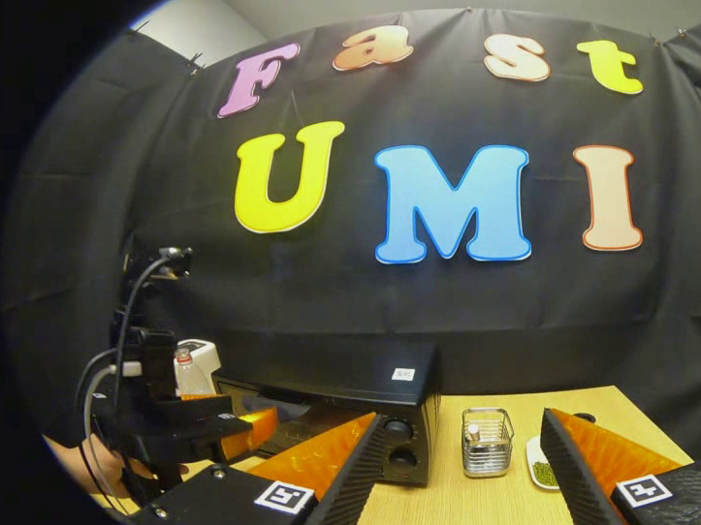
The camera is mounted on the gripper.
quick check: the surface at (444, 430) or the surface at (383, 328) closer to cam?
The surface at (444, 430)
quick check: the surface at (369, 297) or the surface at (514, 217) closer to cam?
The surface at (514, 217)
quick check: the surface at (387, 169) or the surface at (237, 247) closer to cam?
The surface at (387, 169)
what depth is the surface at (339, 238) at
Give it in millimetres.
Approximately 709 mm
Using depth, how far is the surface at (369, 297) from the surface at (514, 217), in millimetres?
Approximately 370 mm
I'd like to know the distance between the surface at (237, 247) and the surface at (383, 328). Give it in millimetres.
Approximately 440 mm
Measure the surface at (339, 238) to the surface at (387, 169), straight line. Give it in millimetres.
Approximately 203 mm
